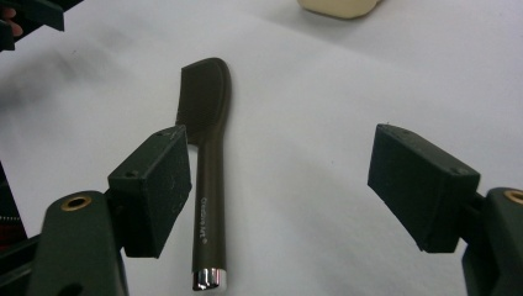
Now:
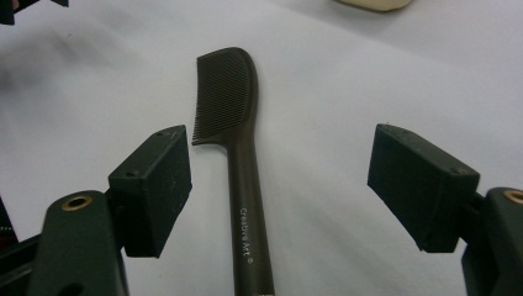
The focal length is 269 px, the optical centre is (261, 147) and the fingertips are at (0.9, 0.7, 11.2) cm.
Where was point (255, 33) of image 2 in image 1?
[233, 44]
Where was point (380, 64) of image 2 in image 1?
[341, 68]
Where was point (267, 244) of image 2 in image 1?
[224, 228]
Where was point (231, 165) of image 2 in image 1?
[199, 162]
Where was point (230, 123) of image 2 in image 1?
[202, 126]
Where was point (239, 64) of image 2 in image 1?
[216, 73]
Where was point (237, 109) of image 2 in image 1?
[210, 113]
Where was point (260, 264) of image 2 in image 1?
[215, 244]
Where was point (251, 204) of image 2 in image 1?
[212, 194]
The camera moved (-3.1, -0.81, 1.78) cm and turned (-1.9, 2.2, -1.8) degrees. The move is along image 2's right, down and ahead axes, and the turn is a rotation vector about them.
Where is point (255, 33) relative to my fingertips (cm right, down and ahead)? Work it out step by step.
Match in image 1: (233, 44)
Lens distortion: small
With the camera's turn undone = (233, 44) rotated by (1.9, -2.2, 1.8) degrees = (226, 32)
Parallax in x = 226 − 255 = -29 px
Pixels from centre = 226 − 261 = -35 px
Depth = (focal length × move right − pixels from centre × move ahead) ÷ parallax = (269 × (-3.1) − (-35) × 1.78) ÷ (-29) = (-833.9 − (-62.3)) ÷ (-29) = -771.6 ÷ (-29) = 26.6 cm
Right of the camera = (x − centre x) × depth ÷ focal length = (255 − 261) × 26.6 ÷ 269 = -0.6 cm
Down from the camera = (y − centre y) × depth ÷ focal length = (33 − 147) × 26.6 ÷ 269 = -11.3 cm
From the fingertips = (right, down, depth) − fingertips = (-0.6, -11.3, 26.6) − (0.9, 0.7, 11.2) = (-1.5, -12.0, 15.4) cm
Between the fingers? no
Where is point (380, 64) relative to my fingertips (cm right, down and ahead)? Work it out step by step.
Match in image 1: (341, 68)
Lens distortion: small
With the camera's turn undone = (341, 68) rotated by (1.9, -2.2, 1.8) degrees = (333, 62)
Parallax in x = 333 − 380 = -47 px
Pixels from centre = 333 − 261 = 72 px
Depth = (focal length × move right − pixels from centre × move ahead) ÷ parallax = (269 × (-3.1) − 72 × 1.78) ÷ (-47) = (-833.9 − 128.16) ÷ (-47) = -962.06 ÷ (-47) = 20.5 cm
Right of the camera ≈ 9.2 cm
Down from the camera ≈ -6.4 cm
From the fingertips = (right, down, depth) − fingertips = (9.2, -6.4, 20.5) − (0.9, 0.7, 11.2) = (8.3, -7.1, 9.3) cm
Between the fingers? no
